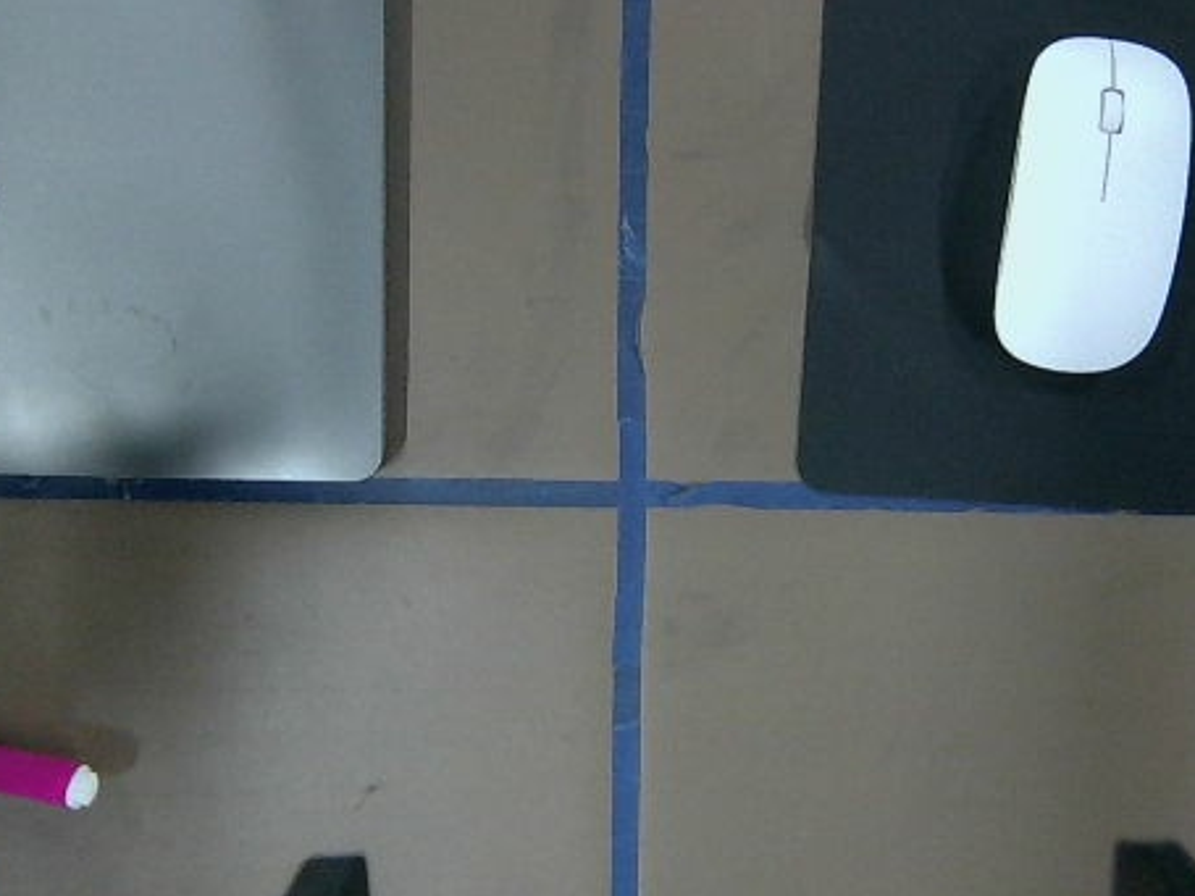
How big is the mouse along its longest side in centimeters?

I'd say 11.2 cm.

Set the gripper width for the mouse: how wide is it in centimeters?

About 5.9 cm.

